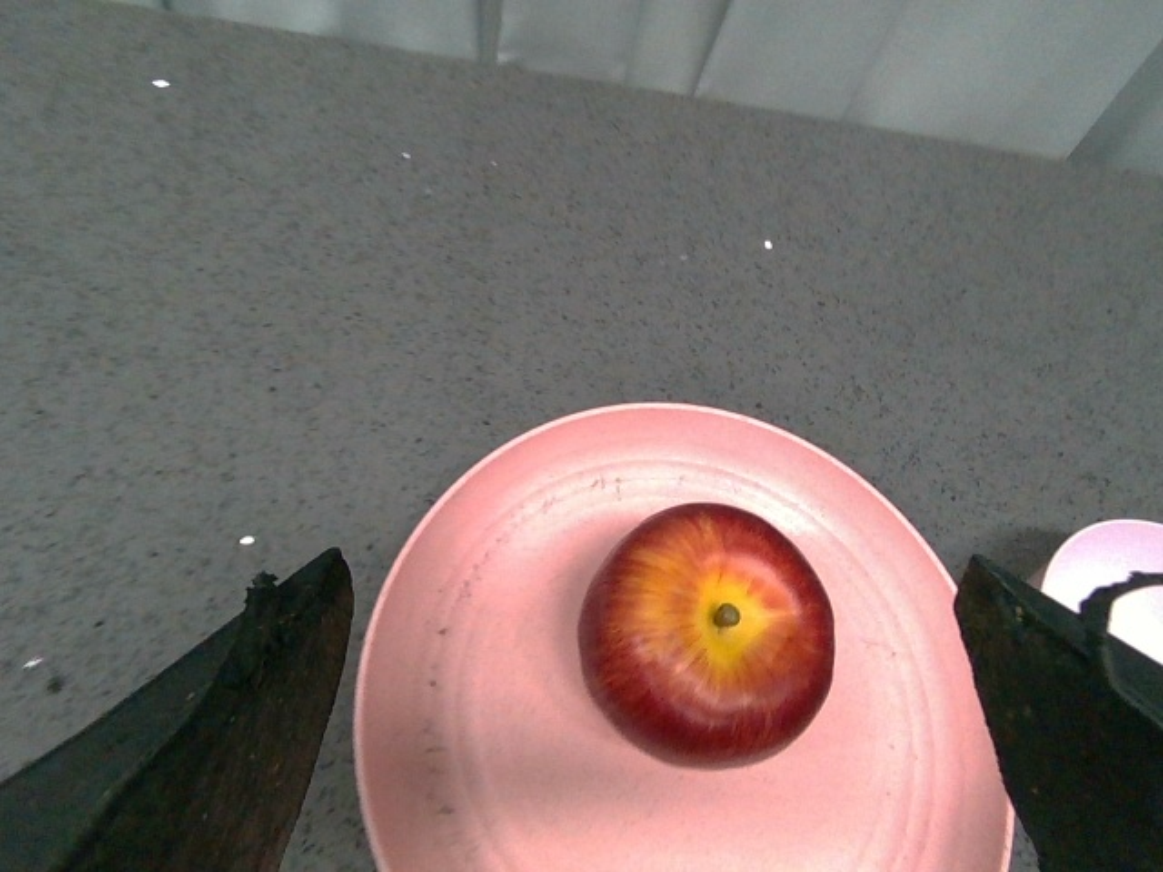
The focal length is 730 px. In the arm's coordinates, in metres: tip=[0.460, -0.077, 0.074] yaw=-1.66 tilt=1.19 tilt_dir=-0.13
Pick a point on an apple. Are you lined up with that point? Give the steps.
Apple: at (704, 627)
Going straight down, the gripper lands at: (544, 822)
Error right in the image ~ 0.038 m
Error up in the image ~ 0.039 m
Image right, in the arm's axes = (cos(yaw), sin(yaw)) = (cos(-1.66), sin(-1.66)) = (-0.089, -0.996)
Image up, in the arm's axes = (-sin(yaw), cos(yaw)) = (0.996, -0.089)
Move = error right * image right + error up * image up = 0.038 * (-0.089, -0.996) + 0.039 * (0.996, -0.089) = (0.035, -0.041) m
Target = tip + move = (0.460, -0.077) + (0.035, -0.041) = (0.495, -0.118) m
Distance to move = sqrt(0.035**2 + (-0.041)**2) = 0.054 m
Lined up (within 0.02 m)? 0.054 >= 0.02, so no
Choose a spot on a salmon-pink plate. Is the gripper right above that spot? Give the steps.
Salmon-pink plate: at (491, 763)
Going straight down, the gripper lands at: (544, 822)
Error right in the image ~ -0.019 m
Error up in the image ~ 0.016 m
Image right, in the arm's axes = (cos(yaw), sin(yaw)) = (cos(-1.66), sin(-1.66)) = (-0.089, -0.996)
Image up, in the arm's axes = (-sin(yaw), cos(yaw)) = (0.996, -0.089)
Move = error right * image right + error up * image up = -0.019 * (-0.089, -0.996) + 0.016 * (0.996, -0.089) = (0.018, 0.018) m
Target = tip + move = (0.460, -0.077) + (0.018, 0.018) = (0.478, -0.059) m
Distance to move = sqrt(0.018**2 + 0.018**2) = 0.025 m
Lined up (within 0.02 m)? 0.025 >= 0.02, so no
